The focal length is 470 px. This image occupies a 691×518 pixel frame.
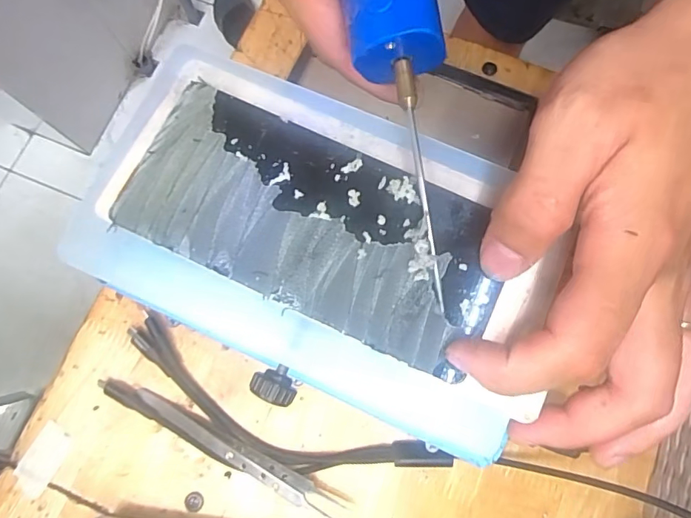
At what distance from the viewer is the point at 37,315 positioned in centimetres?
99.5

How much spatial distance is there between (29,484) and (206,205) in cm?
23.4

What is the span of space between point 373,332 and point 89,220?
104.4 centimetres

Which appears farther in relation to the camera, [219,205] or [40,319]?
[40,319]

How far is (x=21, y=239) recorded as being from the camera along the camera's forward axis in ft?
3.418

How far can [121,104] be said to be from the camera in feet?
3.664

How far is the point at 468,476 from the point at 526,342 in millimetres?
177

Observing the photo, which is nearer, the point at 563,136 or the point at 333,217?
the point at 563,136

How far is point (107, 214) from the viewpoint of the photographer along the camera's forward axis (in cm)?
18.9

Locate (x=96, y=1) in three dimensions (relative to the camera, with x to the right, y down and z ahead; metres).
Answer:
(-0.496, -0.516, 0.956)

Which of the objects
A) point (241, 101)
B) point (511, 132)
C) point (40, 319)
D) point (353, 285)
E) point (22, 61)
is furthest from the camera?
point (40, 319)

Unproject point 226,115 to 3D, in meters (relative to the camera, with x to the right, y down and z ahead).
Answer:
(-0.050, -0.060, 0.198)

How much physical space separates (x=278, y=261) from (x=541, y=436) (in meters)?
0.118

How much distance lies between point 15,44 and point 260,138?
2.948 ft

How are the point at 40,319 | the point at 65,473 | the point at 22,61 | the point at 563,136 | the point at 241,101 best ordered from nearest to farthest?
the point at 563,136, the point at 241,101, the point at 65,473, the point at 22,61, the point at 40,319

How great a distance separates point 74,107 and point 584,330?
1.144 metres

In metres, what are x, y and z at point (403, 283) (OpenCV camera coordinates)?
(0.022, 0.010, 0.179)

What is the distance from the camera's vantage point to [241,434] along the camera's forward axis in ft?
0.964

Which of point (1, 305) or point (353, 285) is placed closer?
point (353, 285)

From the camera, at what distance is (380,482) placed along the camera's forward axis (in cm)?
28.6

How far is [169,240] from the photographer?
7.31 inches

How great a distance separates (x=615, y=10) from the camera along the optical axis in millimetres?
907

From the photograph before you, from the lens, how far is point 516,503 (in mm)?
279
